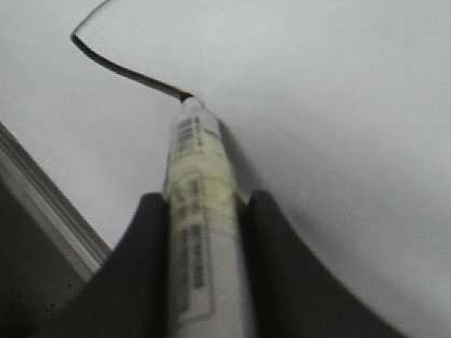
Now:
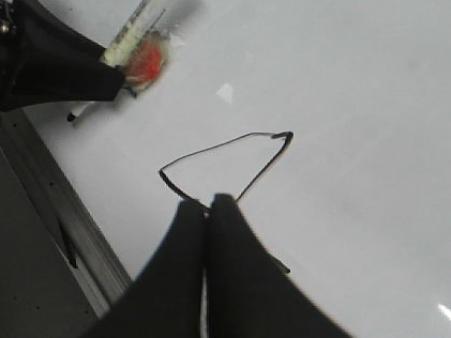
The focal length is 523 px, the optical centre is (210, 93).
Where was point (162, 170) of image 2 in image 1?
[75, 34]
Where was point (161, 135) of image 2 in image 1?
out of view
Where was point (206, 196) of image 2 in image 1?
[145, 58]
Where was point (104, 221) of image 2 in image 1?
[18, 124]
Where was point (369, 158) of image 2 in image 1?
out of view
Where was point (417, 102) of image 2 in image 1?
out of view
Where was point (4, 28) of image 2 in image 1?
out of view
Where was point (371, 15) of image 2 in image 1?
out of view
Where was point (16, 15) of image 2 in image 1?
out of view
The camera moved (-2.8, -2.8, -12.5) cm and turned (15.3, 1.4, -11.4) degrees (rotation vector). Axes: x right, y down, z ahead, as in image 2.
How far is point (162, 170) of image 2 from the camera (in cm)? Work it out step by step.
In image 1: (75, 34)
Lens distortion: small
Without the rotation = (75, 34) rotated by (-15.3, -1.4, 11.4) degrees = (62, 147)
Disparity in x = 62 - 162 = -100 px
Pixels from centre = 62 - 210 = -148 px
Depth = (focal length · move right - pixels from centre · move ahead) / disparity = (523 · (-2.8) - (-148) · (-12.5)) / (-100) = (-1464.4 - 1850) / (-100) = -3314.4 / (-100) = 33.1 cm
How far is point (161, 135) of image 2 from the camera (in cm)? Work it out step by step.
In image 1: out of view, so can't triangulate
Depth by eye ≈ 34.1 cm
